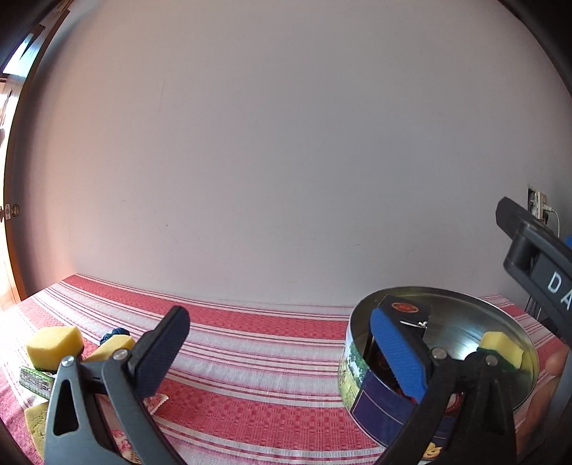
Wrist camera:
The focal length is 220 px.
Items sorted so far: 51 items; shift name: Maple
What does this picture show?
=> It shows a gripper's view of a striped cloth with a round metal tin on one side and a cluster of small objects on the other.
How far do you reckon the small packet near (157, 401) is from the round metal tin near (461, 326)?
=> 16.8 inches
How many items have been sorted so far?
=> 51 items
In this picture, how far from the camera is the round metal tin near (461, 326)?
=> 9.7 inches
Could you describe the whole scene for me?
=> A surface covered with a red and white striped cloth stands in front of a plain pale wall. A round metal tin with a few items inside sits on the right, and a small group of items, including yellow pieces, lies on the left. Dark gripper fingers reach in from the bottom, and part of a door shows at the left edge.
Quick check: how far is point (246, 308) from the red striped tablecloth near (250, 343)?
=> 3.9 inches
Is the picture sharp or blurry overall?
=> Mostly sharp
